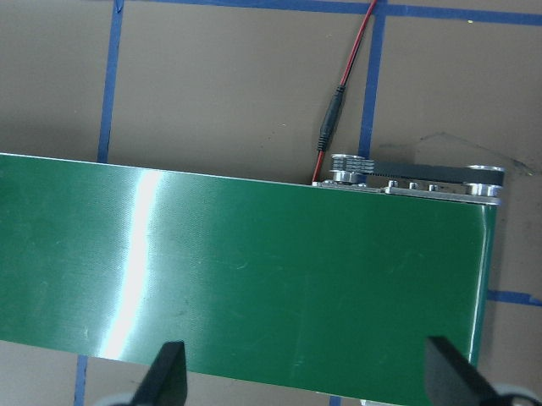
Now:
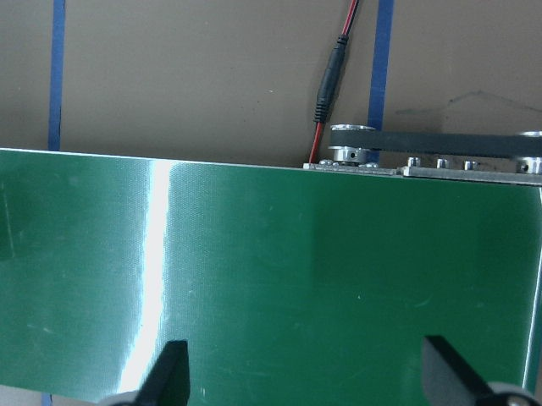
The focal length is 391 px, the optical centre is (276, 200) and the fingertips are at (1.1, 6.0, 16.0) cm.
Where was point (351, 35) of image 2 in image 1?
[347, 86]
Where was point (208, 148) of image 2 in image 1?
[232, 166]
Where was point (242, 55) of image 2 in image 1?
[262, 95]
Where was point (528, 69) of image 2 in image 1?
[479, 118]
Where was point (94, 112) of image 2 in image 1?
[138, 134]
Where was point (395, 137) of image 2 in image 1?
[380, 165]
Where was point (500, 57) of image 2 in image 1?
[458, 108]
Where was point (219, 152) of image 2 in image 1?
[241, 170]
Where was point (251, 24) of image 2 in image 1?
[270, 73]
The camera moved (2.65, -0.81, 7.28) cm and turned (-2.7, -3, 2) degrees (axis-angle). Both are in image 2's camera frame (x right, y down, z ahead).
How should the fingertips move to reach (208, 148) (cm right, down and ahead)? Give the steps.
In image 1: (232, 166)
Lens distortion: small
Corrected for the turn = (232, 166) rotated by (2.7, 3, -2) degrees = (251, 149)
Shift in x = 251 − 208 = 43 px
Pixels from centre = 251 − 276 = -25 px
Depth = (focal length × move right − pixels from centre × move ahead) / shift = (391 × 2.65 − (-25) × 7.28) / 43 = (1036.15 − (-182)) / 43 = 1218.15 / 43 = 28.3 cm
Right of the camera = (x − centre x) × depth / focal length = (208 − 276) × 28.3 / 391 = -4.9 cm
Down from the camera = (y − centre y) × depth / focal length = (148 − 200) × 28.3 / 391 = -3.8 cm
From the fingertips = (right, down, depth) − fingertips = (-4.9, -3.8, 28.3) − (1.1, 6.0, 16.0) = (-6.0, -9.8, 12.3) cm
If I closed now, would that point be between the fingertips? no
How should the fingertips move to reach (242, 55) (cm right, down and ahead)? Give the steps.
In image 1: (262, 95)
Lens distortion: small
Corrected for the turn = (262, 95) rotated by (2.7, 3, -2) degrees = (278, 75)
Shift in x = 278 − 242 = 36 px
Pixels from centre = 278 − 276 = 2 px
Depth = (focal length × move right − pixels from centre × move ahead) / shift = (391 × 2.65 − 2 × 7.28) / 36 = (1036.15 − 14.56) / 36 = 1021.59 / 36 = 28.4 cm
Right of the camera = (x − centre x) × depth / focal length = (242 − 276) × 28.4 / 391 = -2.5 cm
Down from the camera = (y − centre y) × depth / focal length = (55 − 200) × 28.4 / 391 = -10.5 cm
From the fingertips = (right, down, depth) − fingertips = (-2.5, -10.5, 28.4) − (1.1, 6.0, 16.0) = (-3.6, -16.5, 12.4) cm
If I closed now, would that point be between the fingertips? no
